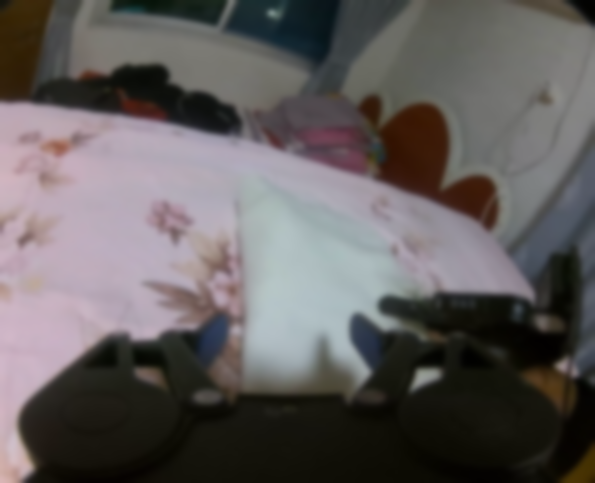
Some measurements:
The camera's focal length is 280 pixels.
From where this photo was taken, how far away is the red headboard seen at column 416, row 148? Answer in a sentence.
The depth of the red headboard seen at column 416, row 148 is 131.7 centimeters.
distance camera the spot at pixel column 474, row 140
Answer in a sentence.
In this image, the depth of the spot at pixel column 474, row 140 is roughly 104.9 centimeters.
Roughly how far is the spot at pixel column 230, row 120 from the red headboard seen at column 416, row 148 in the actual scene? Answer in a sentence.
The distance separating the spot at pixel column 230, row 120 and the red headboard seen at column 416, row 148 is roughly 97.3 centimeters.
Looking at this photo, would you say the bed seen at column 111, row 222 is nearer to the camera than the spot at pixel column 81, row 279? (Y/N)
N
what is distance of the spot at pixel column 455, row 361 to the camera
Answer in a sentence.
The spot at pixel column 455, row 361 sits 7.0 centimeters from the camera.
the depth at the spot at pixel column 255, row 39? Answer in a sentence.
The distance from the camera to the spot at pixel column 255, row 39 is 139.4 centimeters.
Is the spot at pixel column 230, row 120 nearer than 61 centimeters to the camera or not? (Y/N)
N
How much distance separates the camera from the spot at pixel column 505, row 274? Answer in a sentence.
The depth of the spot at pixel column 505, row 274 is 62.4 centimeters.
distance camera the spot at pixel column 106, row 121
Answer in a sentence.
The distance between the lens and the spot at pixel column 106, row 121 is 33.6 centimeters.
